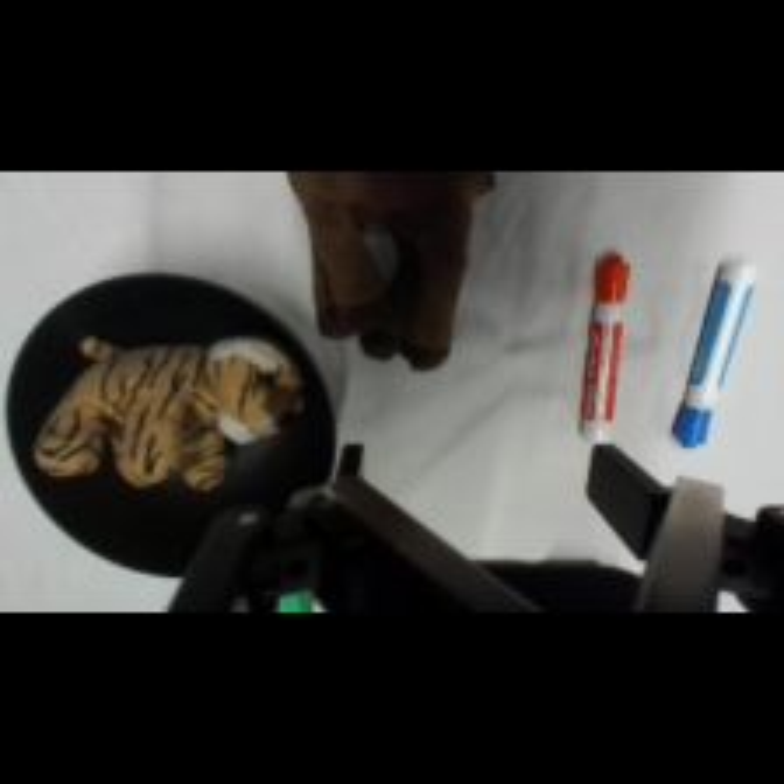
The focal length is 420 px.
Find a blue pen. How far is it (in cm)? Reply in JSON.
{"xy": [733, 288], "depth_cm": 27.8}
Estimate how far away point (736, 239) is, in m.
0.277
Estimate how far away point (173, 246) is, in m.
0.263
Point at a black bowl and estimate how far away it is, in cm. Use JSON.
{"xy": [159, 530], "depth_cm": 26.9}
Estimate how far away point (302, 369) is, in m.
0.243
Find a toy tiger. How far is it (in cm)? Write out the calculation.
Location: (166, 411)
Edges: (168, 473), (171, 347)
Size in pixels = √((171 − 168)² + (473 − 347)²) = 126 px
True size ≈ 7.2 cm
Distance from the camera = focal length × true size ÷ size in pixels = 420 × 7.2 ÷ 126 = 24.0 cm
